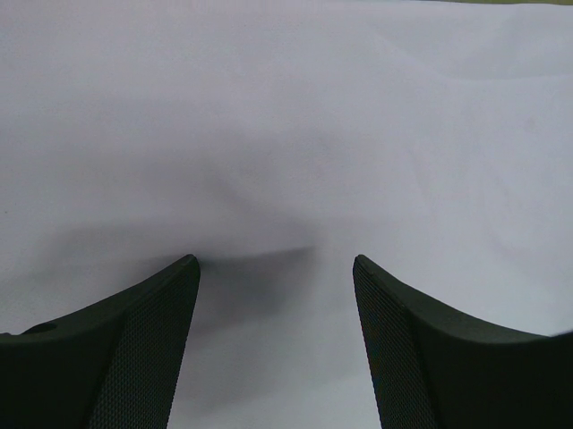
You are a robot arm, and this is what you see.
camera range to the point at x=431, y=337 - 68 mm
the point at x=181, y=143-to-point at x=273, y=402 depth gap - 27 mm
the point at x=156, y=107 depth from viewpoint - 142 mm
sensor-to-point at x=214, y=251 distance - 156 mm
